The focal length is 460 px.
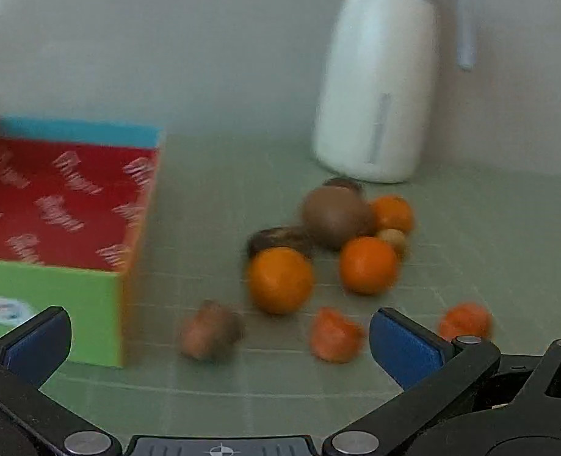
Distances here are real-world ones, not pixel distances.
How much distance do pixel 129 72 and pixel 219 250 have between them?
13.09 inches

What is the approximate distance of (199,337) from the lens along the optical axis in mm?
215

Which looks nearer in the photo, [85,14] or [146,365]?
[146,365]

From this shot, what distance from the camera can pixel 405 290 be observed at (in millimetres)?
323

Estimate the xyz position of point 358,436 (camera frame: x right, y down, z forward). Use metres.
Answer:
(0.013, 0.033, 0.067)

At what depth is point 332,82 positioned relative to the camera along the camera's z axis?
1.589 ft

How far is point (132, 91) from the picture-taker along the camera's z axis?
1.806 ft

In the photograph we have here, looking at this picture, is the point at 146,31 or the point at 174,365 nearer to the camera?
the point at 174,365

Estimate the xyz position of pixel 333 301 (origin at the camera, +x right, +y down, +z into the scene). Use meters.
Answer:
(0.035, 0.048, 0.298)

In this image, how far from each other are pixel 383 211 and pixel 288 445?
32.2cm

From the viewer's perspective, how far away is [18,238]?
29.0 cm

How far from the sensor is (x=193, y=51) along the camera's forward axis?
0.539 m

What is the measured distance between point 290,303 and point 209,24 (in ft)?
1.343

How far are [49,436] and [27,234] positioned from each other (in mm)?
281

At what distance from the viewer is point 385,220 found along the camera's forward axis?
14.47 inches

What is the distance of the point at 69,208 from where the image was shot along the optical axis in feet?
1.135

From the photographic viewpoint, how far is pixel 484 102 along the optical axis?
0.612 m

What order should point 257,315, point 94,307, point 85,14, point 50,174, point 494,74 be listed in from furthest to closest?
point 494,74
point 85,14
point 50,174
point 257,315
point 94,307

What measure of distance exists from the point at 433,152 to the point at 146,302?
504mm

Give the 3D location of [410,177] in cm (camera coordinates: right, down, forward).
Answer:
(16.4, -6.1, 55.4)

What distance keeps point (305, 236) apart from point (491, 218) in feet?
0.845

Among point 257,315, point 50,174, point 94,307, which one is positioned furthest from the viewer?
point 50,174

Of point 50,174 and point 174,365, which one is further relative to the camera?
point 50,174
